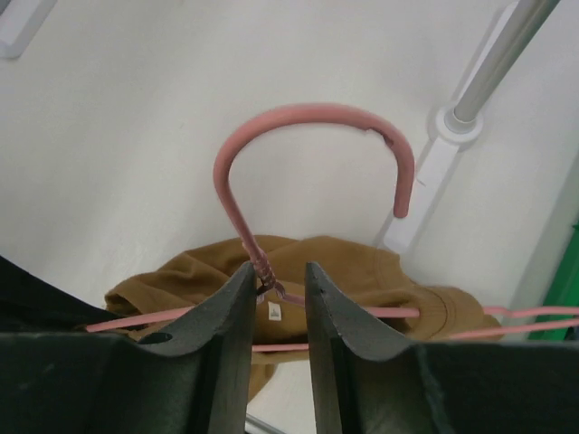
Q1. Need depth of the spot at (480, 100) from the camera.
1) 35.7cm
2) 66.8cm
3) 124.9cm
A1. 1) 35.7cm

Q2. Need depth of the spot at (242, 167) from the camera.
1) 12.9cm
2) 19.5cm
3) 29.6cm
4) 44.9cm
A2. 4) 44.9cm

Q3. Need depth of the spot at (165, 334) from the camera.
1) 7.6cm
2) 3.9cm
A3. 1) 7.6cm

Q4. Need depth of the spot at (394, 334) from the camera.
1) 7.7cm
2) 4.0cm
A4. 1) 7.7cm

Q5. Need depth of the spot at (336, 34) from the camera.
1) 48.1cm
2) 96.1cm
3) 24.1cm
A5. 1) 48.1cm

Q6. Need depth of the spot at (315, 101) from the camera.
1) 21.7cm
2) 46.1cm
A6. 2) 46.1cm

